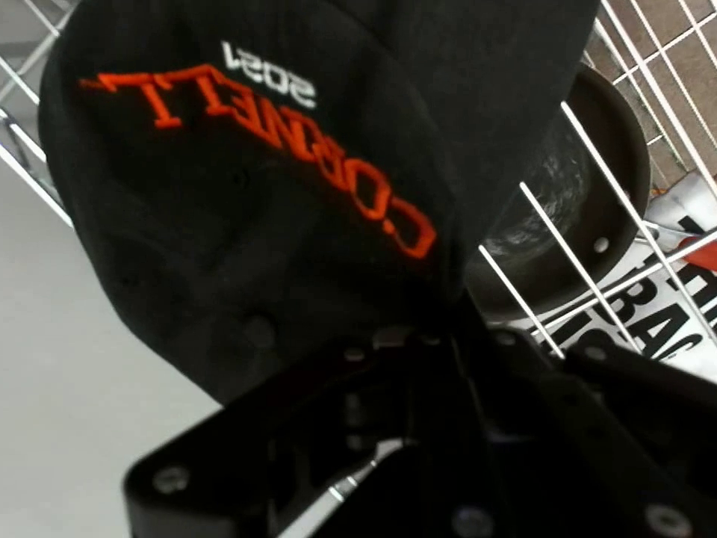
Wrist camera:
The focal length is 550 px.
What's the camera depth reading for the dark pan located at [606, 246]? A rough figure will do. Tell me briefly. 497 mm or so.
I'd like the distance from the camera to the surface at [576, 412]. A rough figure will do. Tell me briefly. Close to 95 mm.
depth of the surface at [518, 365]
A rough figure will do. Answer in a sentence. That's 118 mm.
From the camera's point of view, which is nearer: the surface at [17, 516] or the surface at [405, 87]? Tell me briefly. the surface at [405, 87]
What's the depth to the surface at [81, 324]? A rough figure will do. Tell me briefly. 614 mm from the camera.
